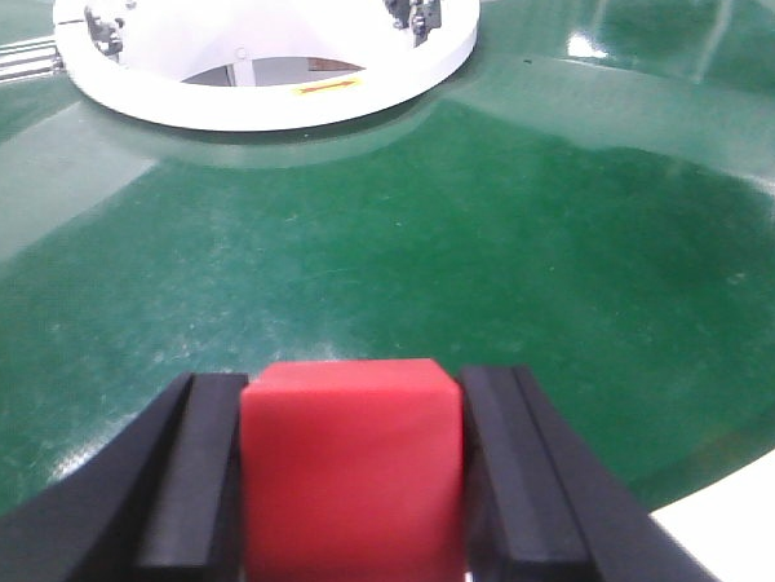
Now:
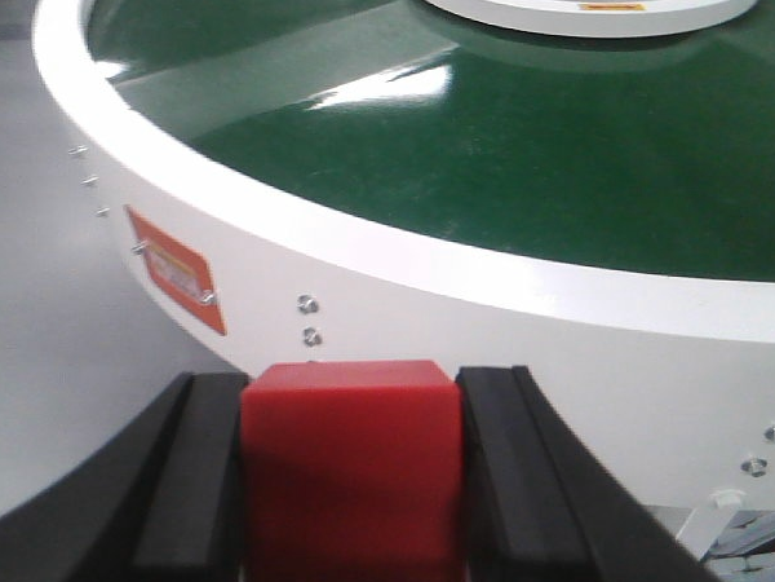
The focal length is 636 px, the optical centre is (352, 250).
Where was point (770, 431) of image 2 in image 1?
out of view
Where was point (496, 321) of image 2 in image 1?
out of view
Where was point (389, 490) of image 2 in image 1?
moved
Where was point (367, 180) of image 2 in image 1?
[34, 453]
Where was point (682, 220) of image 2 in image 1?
hidden
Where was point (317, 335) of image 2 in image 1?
out of view
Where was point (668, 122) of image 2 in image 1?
[422, 232]
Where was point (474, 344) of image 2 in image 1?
out of view
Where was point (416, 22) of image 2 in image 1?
[94, 139]
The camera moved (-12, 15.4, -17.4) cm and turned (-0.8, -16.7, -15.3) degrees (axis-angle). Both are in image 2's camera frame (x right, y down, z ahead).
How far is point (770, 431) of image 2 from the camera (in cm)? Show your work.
Same point in image 1: out of view, so can't triangulate
Depth ≈ 46.5 cm
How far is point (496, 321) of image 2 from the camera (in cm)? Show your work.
Same point in image 1: out of view, so can't triangulate
Depth ≈ 45.6 cm
